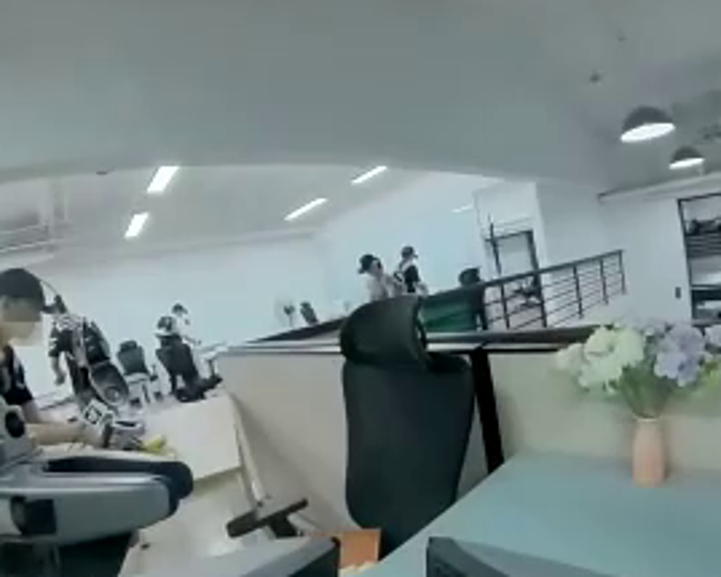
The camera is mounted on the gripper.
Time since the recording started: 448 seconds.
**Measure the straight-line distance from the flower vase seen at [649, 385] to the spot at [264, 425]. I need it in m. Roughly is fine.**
1.7m

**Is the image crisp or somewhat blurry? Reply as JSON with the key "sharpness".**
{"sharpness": "somewhat blurry"}

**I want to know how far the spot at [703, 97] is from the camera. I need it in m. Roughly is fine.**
3.9m

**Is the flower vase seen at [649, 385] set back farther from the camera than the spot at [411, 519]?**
no

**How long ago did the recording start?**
448 seconds ago

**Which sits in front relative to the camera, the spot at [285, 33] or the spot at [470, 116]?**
the spot at [285, 33]

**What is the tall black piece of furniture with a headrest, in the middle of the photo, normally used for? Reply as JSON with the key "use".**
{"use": "sitting on"}

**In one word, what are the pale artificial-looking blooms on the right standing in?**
Vase

